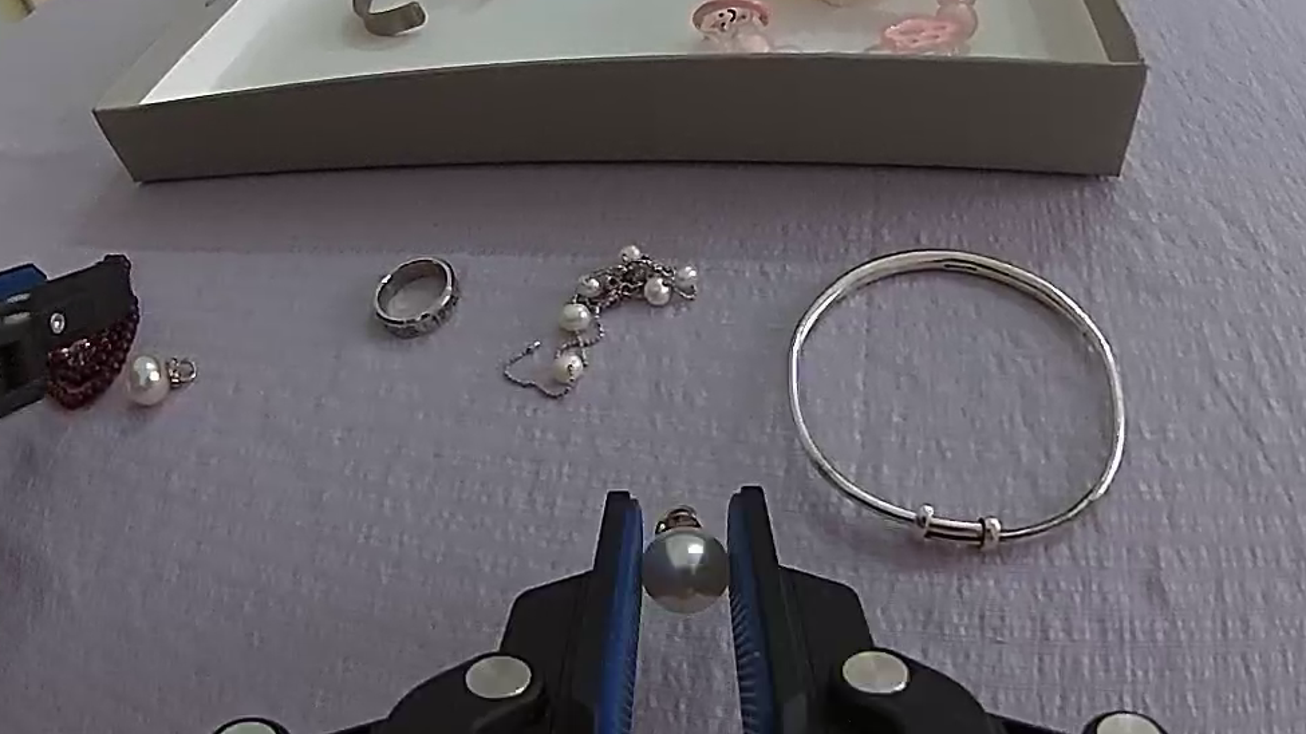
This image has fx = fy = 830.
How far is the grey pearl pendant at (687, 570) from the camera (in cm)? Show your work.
Physical size: about 1.4 cm
Edges: (651, 532), (717, 601)
Size in pixels = sqrt((717 - 651)^2 + (601 - 532)^2) = 95 px
Distance = focal length * physical size / size in pixels = 830 * 1.4 / 95 = 12.2 cm
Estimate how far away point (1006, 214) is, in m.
0.191
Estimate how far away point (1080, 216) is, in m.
0.187
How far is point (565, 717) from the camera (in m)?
0.075
